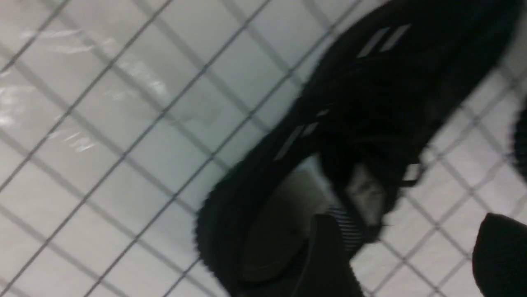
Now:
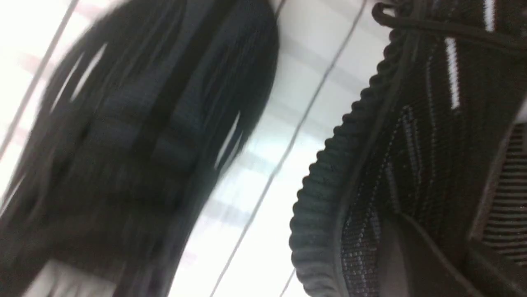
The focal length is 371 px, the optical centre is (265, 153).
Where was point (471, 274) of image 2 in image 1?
on the gripper
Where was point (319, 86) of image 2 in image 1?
[493, 102]
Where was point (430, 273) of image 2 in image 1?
on the gripper
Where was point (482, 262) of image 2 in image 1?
on the gripper
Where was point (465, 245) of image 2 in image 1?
on the gripper
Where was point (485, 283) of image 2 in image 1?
on the gripper
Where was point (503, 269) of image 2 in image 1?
on the gripper
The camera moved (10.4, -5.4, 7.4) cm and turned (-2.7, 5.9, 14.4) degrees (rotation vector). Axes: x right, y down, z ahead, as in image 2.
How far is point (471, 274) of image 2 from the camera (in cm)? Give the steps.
In image 1: it moves with the camera, so can't triangulate
Depth by eye ≈ 9.3 cm
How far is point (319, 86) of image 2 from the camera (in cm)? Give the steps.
In image 1: (493, 102)
Lens distortion: small
With the camera's turn undone = (493, 102) rotated by (2.7, -5.9, -14.4) degrees = (425, 39)
Disparity in x = 425 − 319 = 106 px
Pixels from centre = 425 − 265 = 160 px
Depth = (focal length × move right − pixels from centre × move ahead) / disparity = (371 × 10.4 − 160 × 7.4) / 106 = (3858.4 − 1184) / 106 = 2674.4 / 106 = 25.2 cm
